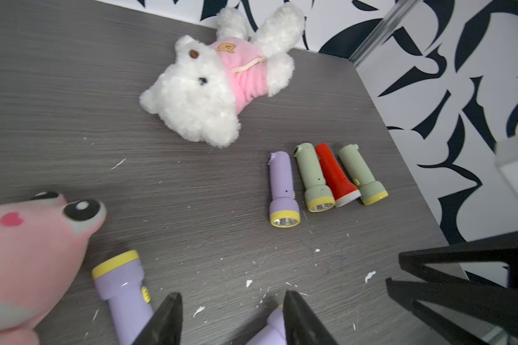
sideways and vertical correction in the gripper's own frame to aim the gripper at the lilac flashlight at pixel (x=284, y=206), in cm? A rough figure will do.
right: 8, down: 8
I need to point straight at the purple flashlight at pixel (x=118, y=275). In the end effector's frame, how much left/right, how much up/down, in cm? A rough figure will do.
left: 11, down: 9
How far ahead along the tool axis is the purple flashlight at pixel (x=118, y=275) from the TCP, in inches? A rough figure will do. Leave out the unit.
4
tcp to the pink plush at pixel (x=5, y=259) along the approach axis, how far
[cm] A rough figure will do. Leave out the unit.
5
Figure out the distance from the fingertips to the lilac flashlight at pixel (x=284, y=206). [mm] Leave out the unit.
239
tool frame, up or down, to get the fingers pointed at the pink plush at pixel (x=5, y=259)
down
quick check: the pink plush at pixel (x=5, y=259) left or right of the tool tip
left
